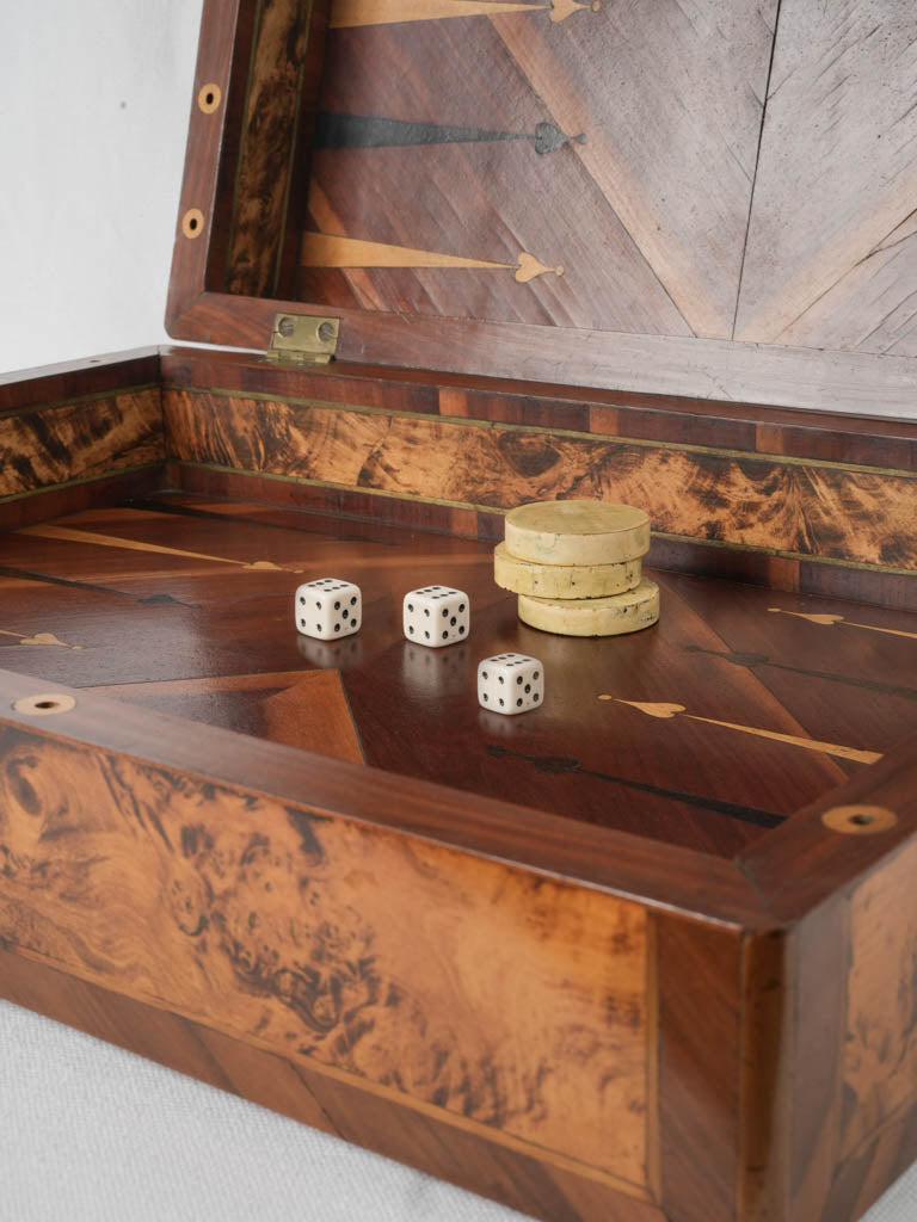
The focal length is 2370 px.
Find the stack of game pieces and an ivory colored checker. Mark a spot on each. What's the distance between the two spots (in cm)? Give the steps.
Stack of game pieces: at (578, 567), depth ≈ 50.6 cm
Ivory colored checker: at (577, 532), depth ≈ 50.6 cm
Gap in the image plane ≈ 0.7 cm
Depth gap = 50.6 - 50.6 = 0.0 cm
Total distance = √(gap in the image plane² + depth gap²) = √(0.7² + 0.0²) = 0.7 cm
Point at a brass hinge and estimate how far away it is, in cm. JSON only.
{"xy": [303, 339], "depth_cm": 61.9}
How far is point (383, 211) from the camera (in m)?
0.629
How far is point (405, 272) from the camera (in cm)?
62.4
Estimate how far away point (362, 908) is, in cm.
40.3
